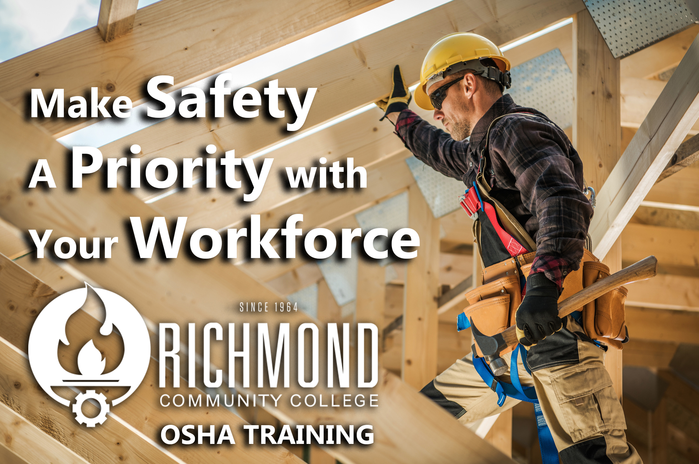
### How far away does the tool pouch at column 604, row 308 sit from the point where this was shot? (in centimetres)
237.3 centimetres.

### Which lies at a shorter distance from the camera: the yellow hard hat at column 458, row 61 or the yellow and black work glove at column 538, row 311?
That would be the yellow and black work glove.

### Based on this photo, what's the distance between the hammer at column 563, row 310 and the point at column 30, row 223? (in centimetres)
I'd say 150.5 centimetres.

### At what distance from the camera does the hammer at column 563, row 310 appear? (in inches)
Around 90.4 inches.

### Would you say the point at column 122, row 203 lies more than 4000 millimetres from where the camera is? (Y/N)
N

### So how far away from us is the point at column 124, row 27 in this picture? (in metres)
The depth is 2.618 metres.

